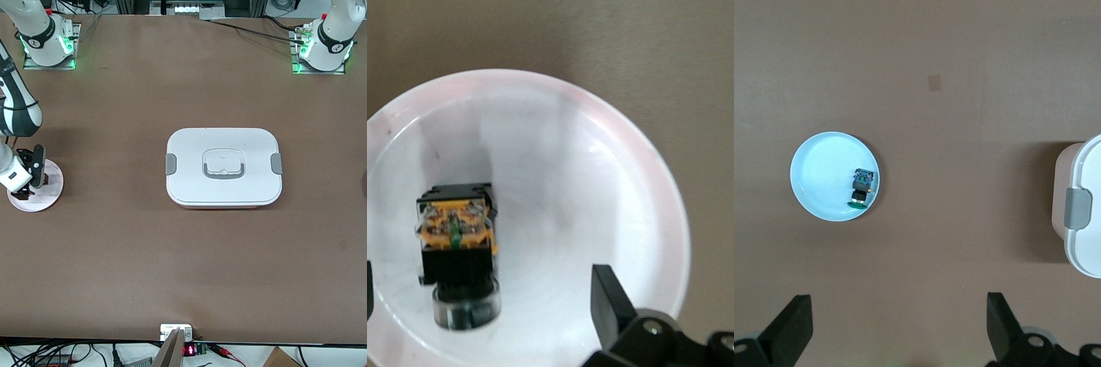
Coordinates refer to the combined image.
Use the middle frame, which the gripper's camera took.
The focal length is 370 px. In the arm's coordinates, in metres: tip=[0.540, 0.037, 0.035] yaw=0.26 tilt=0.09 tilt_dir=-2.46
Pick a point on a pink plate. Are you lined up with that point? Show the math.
Pink plate: pixel (585, 194)
Going straight down, the gripper lands at: (488, 259)
Error right in the picture ≈ 0.048 m
Error up in the picture ≈ 0.025 m
Picture right, in the arm's axes = (cos(yaw), sin(yaw)) = (cos(0.26), sin(0.26)) = (0.966, 0.257)
Picture up, in the arm's axes = (-sin(yaw), cos(yaw)) = (-0.257, 0.966)
Move = error right * picture right + error up * picture up = 0.048 * (0.966, 0.257) + 0.025 * (-0.257, 0.966) = (0.040, 0.036) m
Target = tip + move = (0.540, 0.037) + (0.040, 0.036) = (0.580, 0.073) m
Length of the move = sqrt(0.040^2 + 0.036^2) = 0.054 m
Lined up (within 0.02 m)? 0.054 >= 0.02, so no
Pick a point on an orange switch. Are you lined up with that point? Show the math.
Orange switch: pixel (455, 237)
Going straight down, the gripper lands at: (488, 259)
Error right in the picture ≈ -0.015 m
Error up in the picture ≈ 0.011 m
Picture right, in the arm's axes = (cos(yaw), sin(yaw)) = (cos(0.26), sin(0.26)) = (0.966, 0.257)
Picture up, in the arm's axes = (-sin(yaw), cos(yaw)) = (-0.257, 0.966)
Move = error right * picture right + error up * picture up = -0.015 * (0.966, 0.257) + 0.011 * (-0.257, 0.966) = (-0.017, 0.007) m
Target = tip + move = (0.540, 0.037) + (-0.017, 0.007) = (0.523, 0.044) m
Length of the move = sqrt((-0.017)^2 + 0.007^2) = 0.018 m
Lined up (within 0.02 m)? 0.018 < 0.02, so yes
